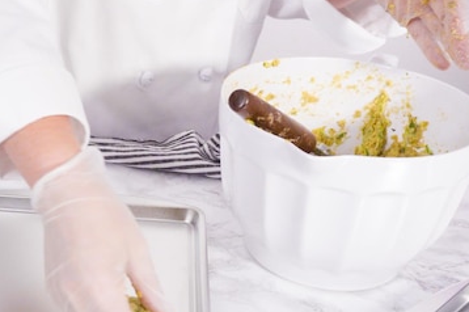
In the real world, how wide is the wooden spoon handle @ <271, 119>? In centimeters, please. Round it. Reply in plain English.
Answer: A grasp on the wooden spoon handle @ <271, 119> requires a jaw opening of about 2 centimeters.
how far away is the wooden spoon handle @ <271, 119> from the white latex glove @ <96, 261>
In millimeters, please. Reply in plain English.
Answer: distance from the white latex glove @ <96, 261> to the wooden spoon handle @ <271, 119> is roughly 257 millimeters
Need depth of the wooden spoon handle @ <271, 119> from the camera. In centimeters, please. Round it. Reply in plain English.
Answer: Looking through the camera, the wooden spoon handle @ <271, 119> is about 112 centimeters away.
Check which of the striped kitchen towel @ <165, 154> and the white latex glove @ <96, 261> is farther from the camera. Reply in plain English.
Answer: Between the white latex glove @ <96, 261> and the striped kitchen towel @ <165, 154>, the one that lies farther from the camera is the striped kitchen towel.
